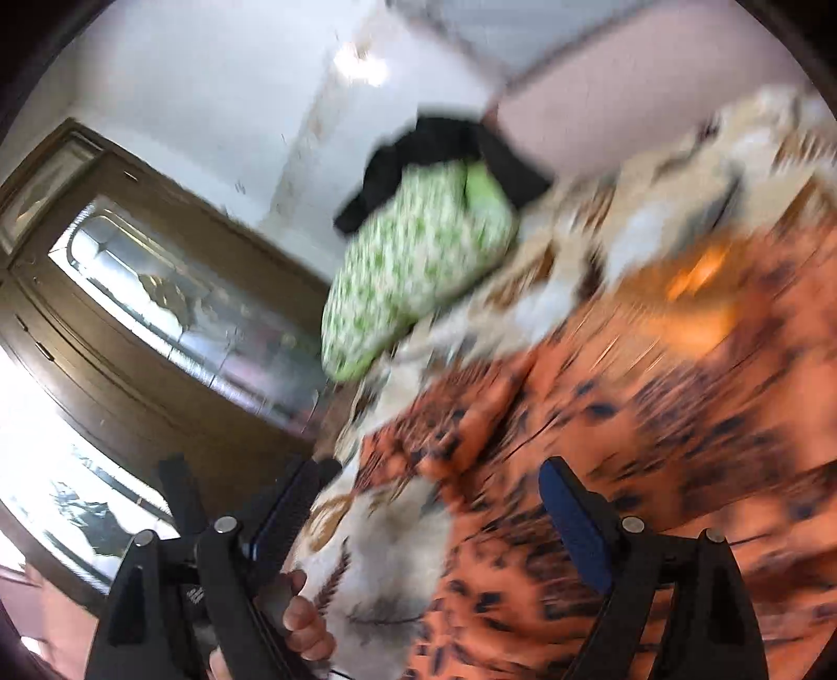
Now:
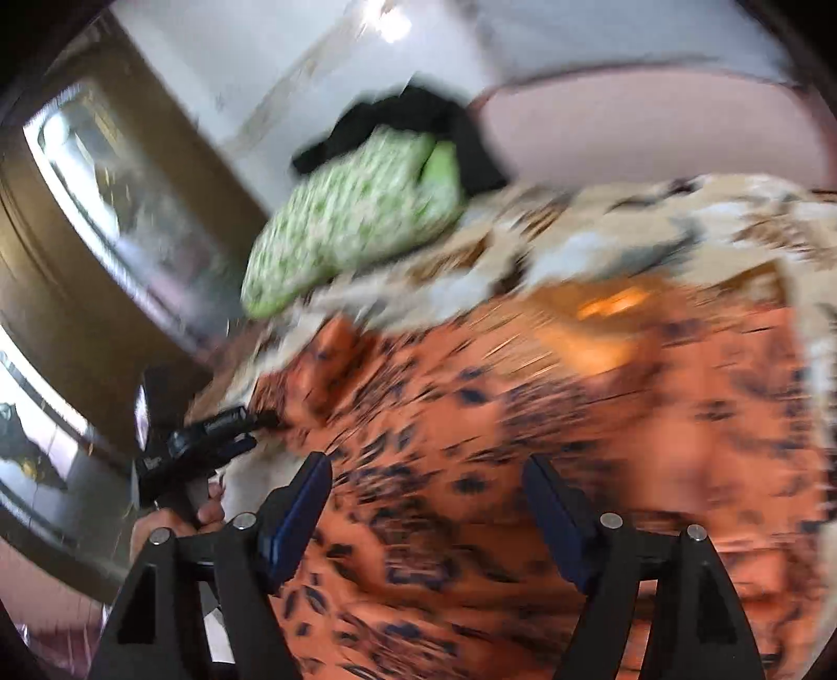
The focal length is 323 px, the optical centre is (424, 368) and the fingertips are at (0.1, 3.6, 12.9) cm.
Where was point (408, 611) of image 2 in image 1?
[572, 644]
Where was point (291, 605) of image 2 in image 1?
[438, 662]
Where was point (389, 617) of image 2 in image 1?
[550, 655]
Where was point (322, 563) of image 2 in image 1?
[471, 617]
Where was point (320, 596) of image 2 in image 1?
[467, 649]
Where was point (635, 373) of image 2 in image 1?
[747, 335]
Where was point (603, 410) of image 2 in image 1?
[730, 383]
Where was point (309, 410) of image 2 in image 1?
[442, 466]
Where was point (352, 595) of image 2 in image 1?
[508, 642]
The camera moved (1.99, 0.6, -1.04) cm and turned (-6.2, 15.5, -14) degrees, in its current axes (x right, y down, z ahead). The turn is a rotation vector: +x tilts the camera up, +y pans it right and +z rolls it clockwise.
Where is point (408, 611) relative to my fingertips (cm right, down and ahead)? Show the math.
Same point in image 1: (572, 644)
Lens distortion: too large to triangulate
Estimated depth ≈ 16.1 cm
Right of the camera ≈ -1.0 cm
Down from the camera ≈ 15.3 cm
Offset = (right, down, depth) - fingertips = (-1.0, 15.3, 16.1) - (0.1, 3.6, 12.9) = (-1.1, 11.7, 3.2) cm
Between the fingers? no
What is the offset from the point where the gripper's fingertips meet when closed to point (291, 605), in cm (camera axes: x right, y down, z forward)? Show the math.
Same point in image 1: (438, 662)
Lens distortion: too large to triangulate
Estimated depth ≈ 20.4 cm
Right of the camera ≈ -11.5 cm
Down from the camera ≈ 20.4 cm
Offset = (right, down, depth) - fingertips = (-11.5, 20.4, 20.4) - (0.1, 3.6, 12.9) = (-11.6, 16.8, 7.5) cm
Between the fingers? no
